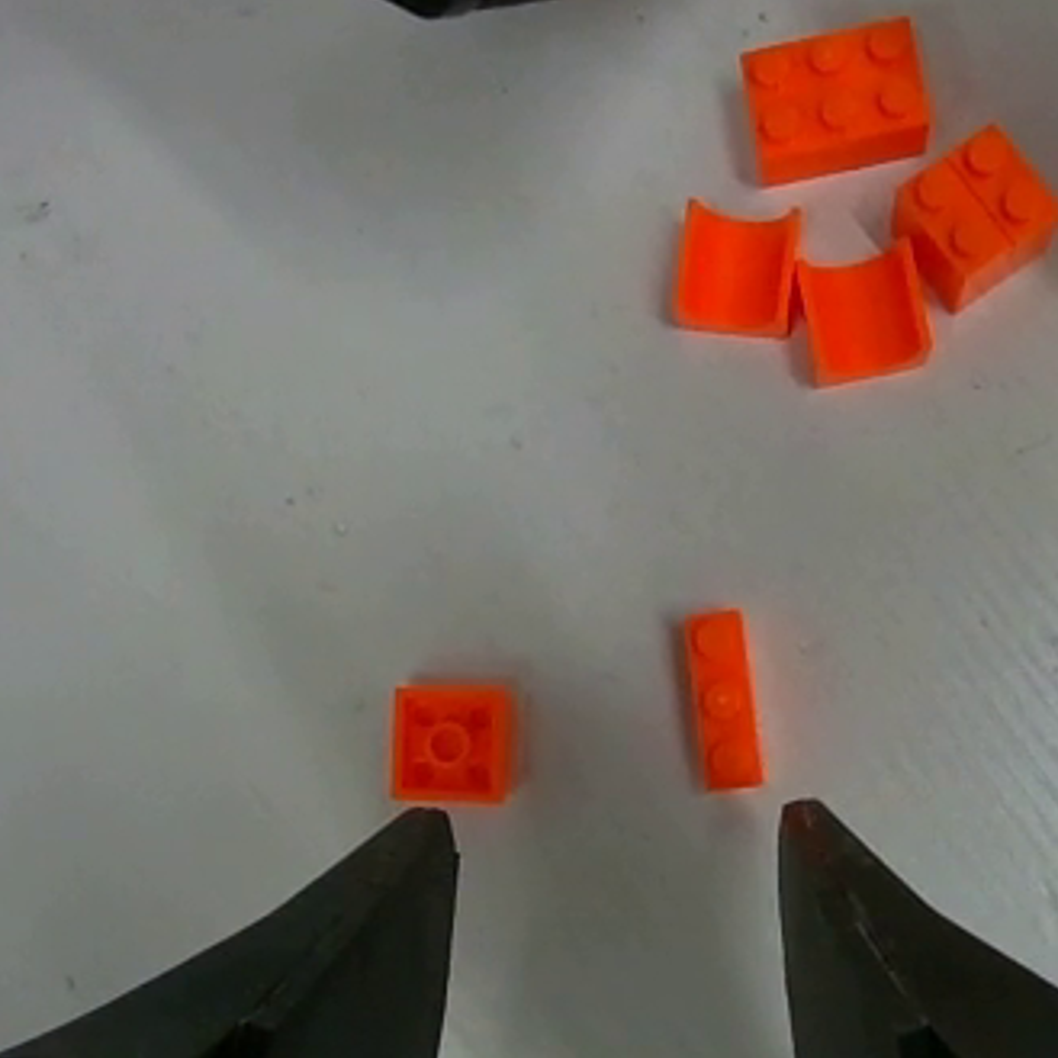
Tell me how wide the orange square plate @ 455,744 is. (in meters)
I'd put it at 0.017 m.

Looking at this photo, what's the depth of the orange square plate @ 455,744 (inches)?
Looks like 7.0 in.

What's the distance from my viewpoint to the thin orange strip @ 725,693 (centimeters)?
16.8 cm or so.

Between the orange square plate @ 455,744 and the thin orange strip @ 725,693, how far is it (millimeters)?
~39 mm

